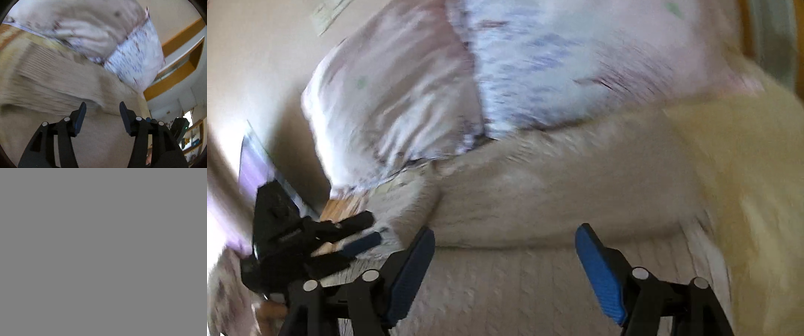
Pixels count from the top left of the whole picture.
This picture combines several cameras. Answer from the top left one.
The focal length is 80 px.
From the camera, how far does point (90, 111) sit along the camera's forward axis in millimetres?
176

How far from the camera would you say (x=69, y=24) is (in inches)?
6.44

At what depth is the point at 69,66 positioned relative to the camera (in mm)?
194

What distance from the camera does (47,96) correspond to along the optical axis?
0.117 meters

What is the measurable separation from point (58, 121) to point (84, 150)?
0.241 ft

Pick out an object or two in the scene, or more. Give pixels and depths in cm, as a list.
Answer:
- floral pillow [135, 58]: 33.1 cm

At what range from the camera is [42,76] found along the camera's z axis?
12.4 cm

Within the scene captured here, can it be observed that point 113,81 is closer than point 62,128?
No

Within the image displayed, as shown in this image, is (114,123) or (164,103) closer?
(114,123)

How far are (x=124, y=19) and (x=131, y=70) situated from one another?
0.227m

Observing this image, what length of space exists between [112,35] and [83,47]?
0.121 metres

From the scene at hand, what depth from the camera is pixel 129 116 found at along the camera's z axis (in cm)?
8.4

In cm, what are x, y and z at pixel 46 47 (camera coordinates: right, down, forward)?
(-16.1, -10.5, 16.4)

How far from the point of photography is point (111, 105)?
0.806 ft

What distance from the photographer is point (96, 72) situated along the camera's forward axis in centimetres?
27.8

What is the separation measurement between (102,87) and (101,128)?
12.6 centimetres

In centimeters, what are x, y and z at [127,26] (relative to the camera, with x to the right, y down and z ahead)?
(9.4, -22.8, 23.8)

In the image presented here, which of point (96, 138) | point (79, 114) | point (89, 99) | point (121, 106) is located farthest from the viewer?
point (89, 99)
